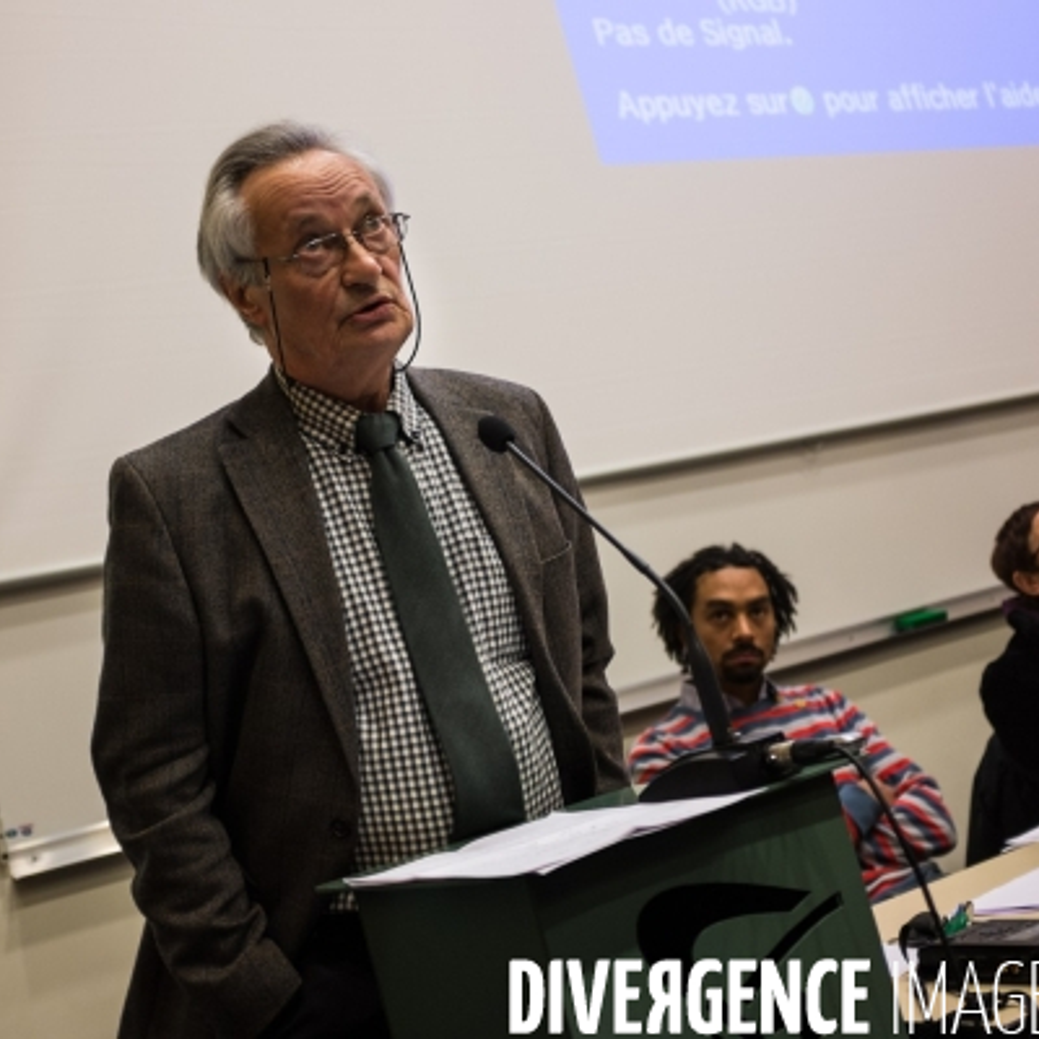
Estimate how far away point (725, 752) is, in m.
1.298
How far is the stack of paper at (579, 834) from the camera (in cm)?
116.5
